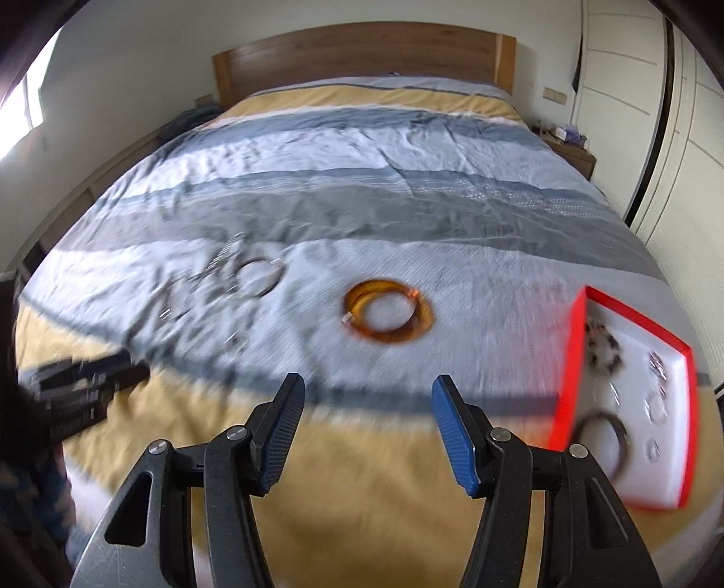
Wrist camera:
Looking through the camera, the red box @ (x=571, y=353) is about 20.8 cm away.
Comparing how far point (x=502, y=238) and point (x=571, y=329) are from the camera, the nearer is point (x=571, y=329).
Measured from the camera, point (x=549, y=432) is 18.0 cm away.
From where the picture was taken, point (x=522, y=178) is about 48.3 cm away.
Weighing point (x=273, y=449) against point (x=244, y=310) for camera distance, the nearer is point (x=273, y=449).
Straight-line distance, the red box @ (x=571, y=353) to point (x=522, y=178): 44.2 cm.
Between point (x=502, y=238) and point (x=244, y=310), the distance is 32.6 cm.
